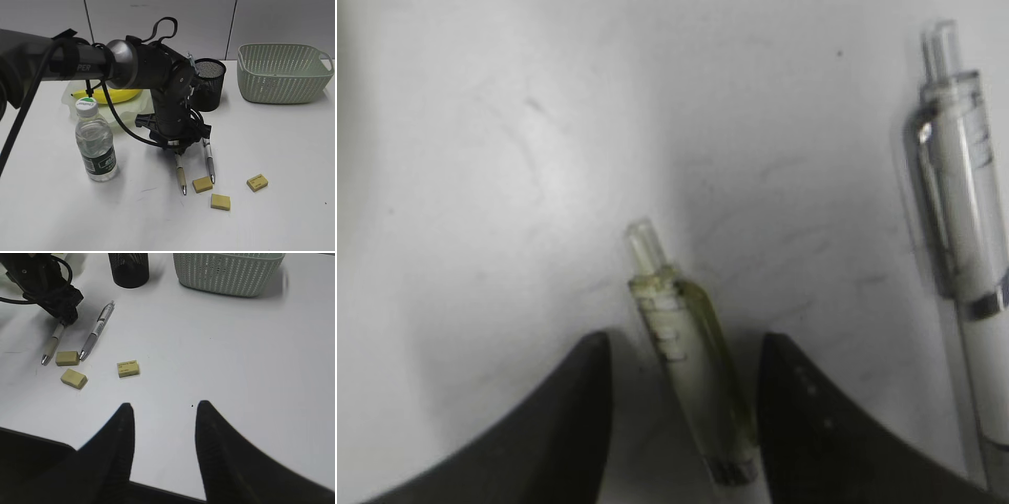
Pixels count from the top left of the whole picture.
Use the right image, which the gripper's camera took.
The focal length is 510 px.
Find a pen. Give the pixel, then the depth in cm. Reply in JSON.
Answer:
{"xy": [689, 361], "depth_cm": 11.5}

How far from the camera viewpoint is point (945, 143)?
0.371 feet

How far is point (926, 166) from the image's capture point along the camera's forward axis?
0.115 meters

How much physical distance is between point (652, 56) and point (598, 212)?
3.7cm

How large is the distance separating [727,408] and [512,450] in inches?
2.28

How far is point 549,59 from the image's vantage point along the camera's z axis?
11.2cm

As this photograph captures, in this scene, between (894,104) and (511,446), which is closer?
(511,446)

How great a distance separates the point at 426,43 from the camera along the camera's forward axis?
0.111 m

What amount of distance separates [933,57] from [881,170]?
0.026 metres

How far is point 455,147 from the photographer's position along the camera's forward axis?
0.115m

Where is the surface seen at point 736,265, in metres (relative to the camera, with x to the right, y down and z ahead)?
(0.015, 0.008, 0.121)

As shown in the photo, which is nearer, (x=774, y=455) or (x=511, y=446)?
(x=511, y=446)

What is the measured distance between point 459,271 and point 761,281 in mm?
70

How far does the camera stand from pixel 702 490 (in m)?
0.130

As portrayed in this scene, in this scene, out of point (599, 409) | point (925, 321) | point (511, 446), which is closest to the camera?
point (511, 446)

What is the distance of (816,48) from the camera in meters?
0.114

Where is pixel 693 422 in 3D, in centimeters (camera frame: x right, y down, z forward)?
(0.5, 4.3, 11.9)

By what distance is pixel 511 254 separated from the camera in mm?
119
